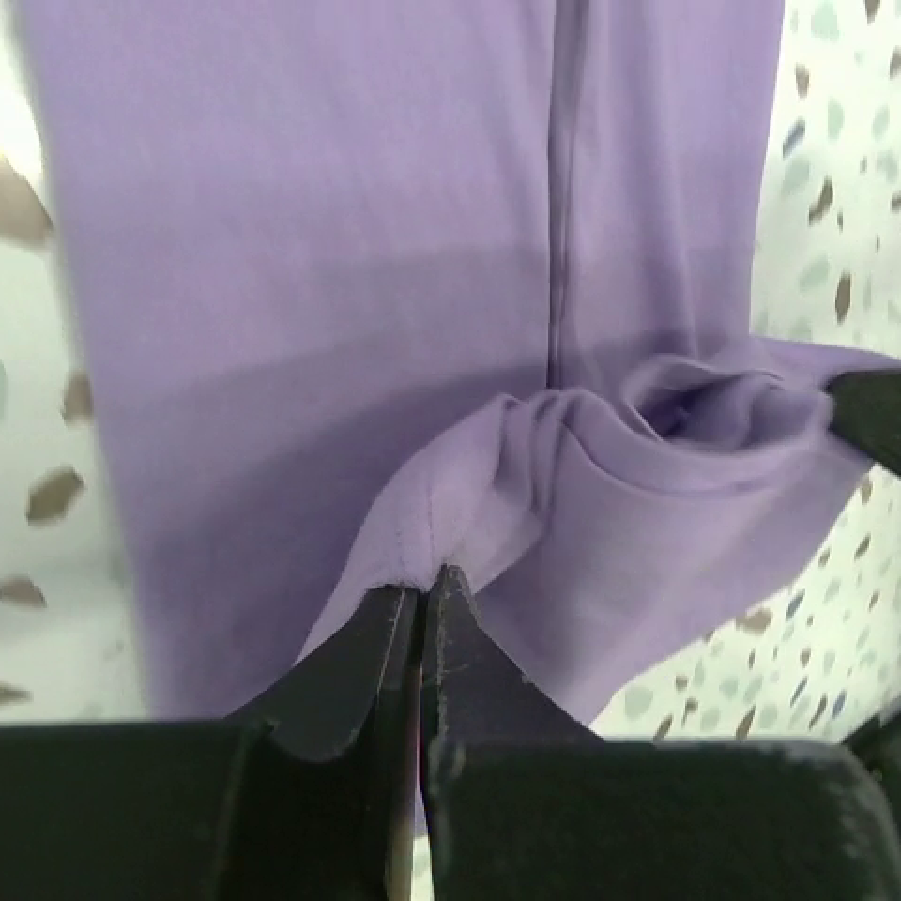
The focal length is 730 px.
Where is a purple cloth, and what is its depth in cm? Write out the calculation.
Position in the image: (351, 224)
Opposite edges: (89, 359), (879, 359)
Apparent span = 879 − 89 = 790 px
Actual span ≈ 19.7 cm
Distance from the camera = focal length × actual span ÷ apparent span = 730 × 19.7 ÷ 790 = 18.2 cm
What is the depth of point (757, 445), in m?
0.191
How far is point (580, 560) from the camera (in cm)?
18.7
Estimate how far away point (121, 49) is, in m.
0.146
